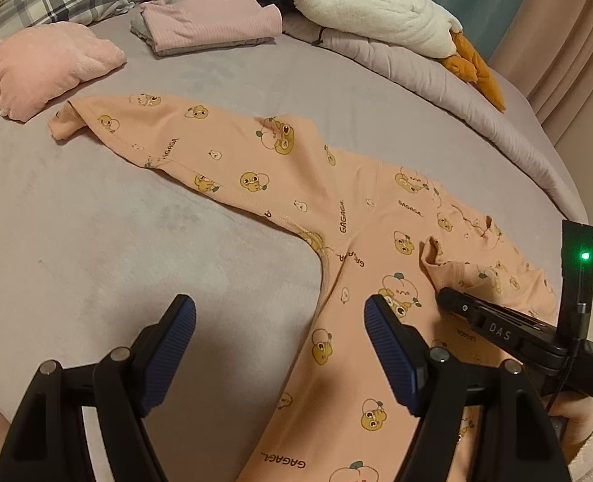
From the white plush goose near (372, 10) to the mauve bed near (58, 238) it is 62.9 cm.
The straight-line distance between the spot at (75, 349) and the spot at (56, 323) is 2.4 cm.
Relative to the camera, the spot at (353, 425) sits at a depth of 15.5 cm.
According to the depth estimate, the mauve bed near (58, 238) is 15.6 cm from the camera.
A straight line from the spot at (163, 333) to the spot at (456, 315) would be 25.7 cm long.
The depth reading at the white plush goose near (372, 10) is 39.8 cm.
